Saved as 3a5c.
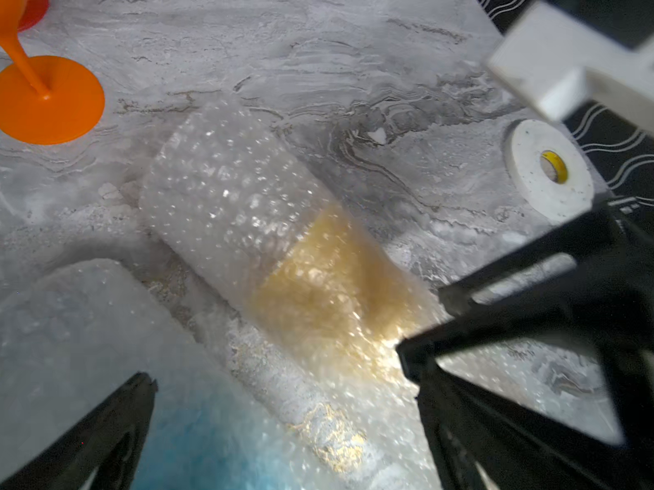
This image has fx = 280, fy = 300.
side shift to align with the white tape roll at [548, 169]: 0.328 m to the right
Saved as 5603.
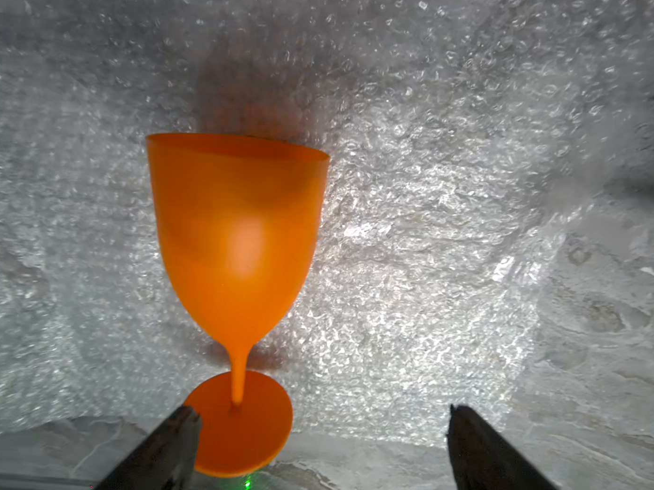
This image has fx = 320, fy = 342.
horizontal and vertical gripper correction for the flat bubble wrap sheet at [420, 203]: 0.059 m to the right, 0.023 m up
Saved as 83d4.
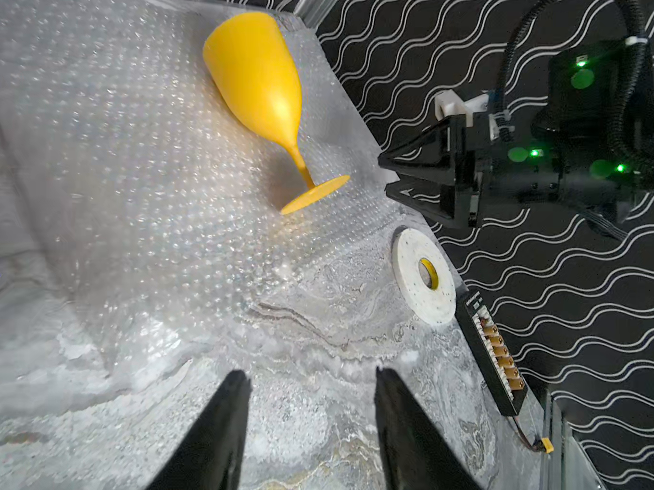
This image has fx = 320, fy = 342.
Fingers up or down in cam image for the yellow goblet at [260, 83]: Up
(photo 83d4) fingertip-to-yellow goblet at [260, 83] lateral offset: 0.054 m to the left
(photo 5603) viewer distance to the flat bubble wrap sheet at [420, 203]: 0.201 m
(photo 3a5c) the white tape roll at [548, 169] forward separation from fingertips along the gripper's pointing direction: 0.288 m
